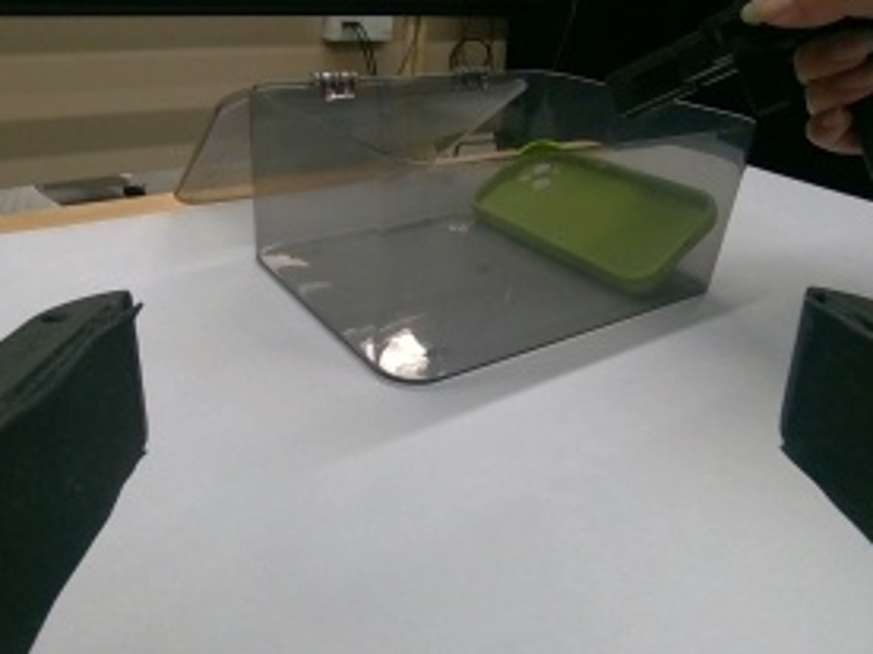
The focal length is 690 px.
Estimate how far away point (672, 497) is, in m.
0.240
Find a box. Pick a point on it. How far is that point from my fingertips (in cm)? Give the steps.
Where the fingertips would meet: pixel (445, 320), depth ≈ 11.4 cm
Box: pixel (491, 219), depth ≈ 27.6 cm
Ahead = object depth - fingertip depth = 27.6 - 11.4 = 16.2 cm
Right of the fingertips ≈ 3.2 cm
Down from the fingertips ≈ -3.0 cm
Distance = √(ahead² + right² + down²) = √(16.2² + 3.2² + (-3.0)²) = 16.8 cm
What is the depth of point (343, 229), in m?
0.298
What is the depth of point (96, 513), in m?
0.082
